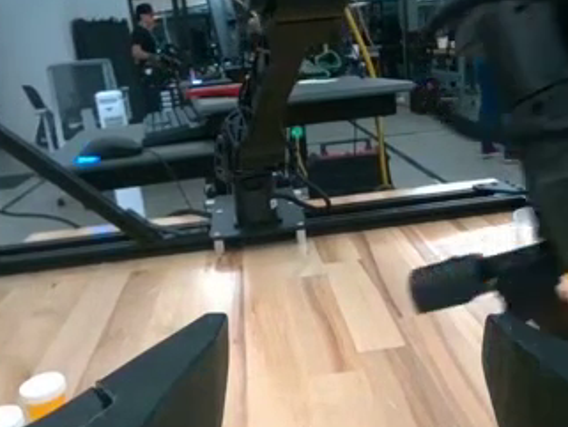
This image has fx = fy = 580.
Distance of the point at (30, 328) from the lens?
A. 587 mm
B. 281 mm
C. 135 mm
A. 587 mm
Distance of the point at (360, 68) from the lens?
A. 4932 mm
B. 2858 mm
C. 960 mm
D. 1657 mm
D. 1657 mm
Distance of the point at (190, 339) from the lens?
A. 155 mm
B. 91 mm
B. 91 mm
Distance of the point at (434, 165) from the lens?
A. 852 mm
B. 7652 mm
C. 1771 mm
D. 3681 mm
D. 3681 mm
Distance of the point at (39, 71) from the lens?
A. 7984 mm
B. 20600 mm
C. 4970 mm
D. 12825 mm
C. 4970 mm
